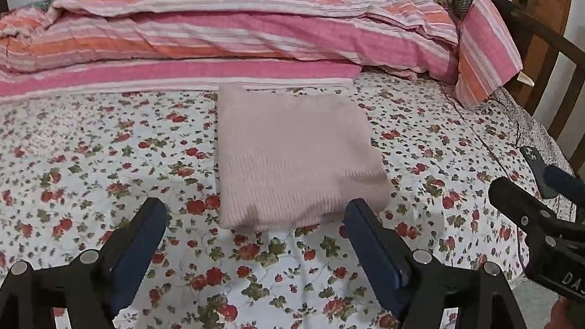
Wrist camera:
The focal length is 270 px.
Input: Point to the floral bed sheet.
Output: [84, 177]
